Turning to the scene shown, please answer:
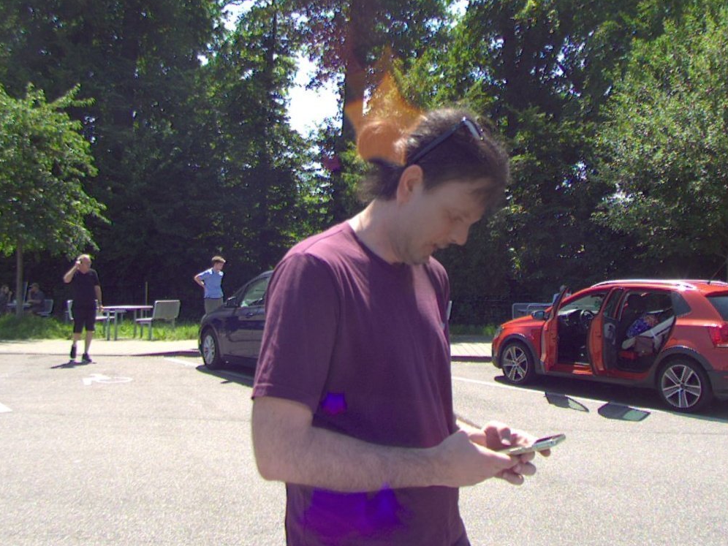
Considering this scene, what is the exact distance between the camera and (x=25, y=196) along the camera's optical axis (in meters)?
17.6

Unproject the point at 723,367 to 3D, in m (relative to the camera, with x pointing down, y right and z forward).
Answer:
(0.99, 3.93, 8.16)

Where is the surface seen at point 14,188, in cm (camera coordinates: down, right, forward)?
(-202, -871, 1765)

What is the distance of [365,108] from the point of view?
1.42 m

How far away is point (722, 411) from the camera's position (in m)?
8.36

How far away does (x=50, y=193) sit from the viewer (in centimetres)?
1850

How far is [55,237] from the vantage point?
18054 millimetres

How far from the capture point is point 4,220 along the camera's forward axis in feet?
57.3

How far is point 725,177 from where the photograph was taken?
58.0ft

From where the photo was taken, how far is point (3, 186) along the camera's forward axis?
708 inches

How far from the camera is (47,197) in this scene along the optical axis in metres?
17.6

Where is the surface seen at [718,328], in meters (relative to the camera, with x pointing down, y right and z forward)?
(0.60, 3.91, 8.26)
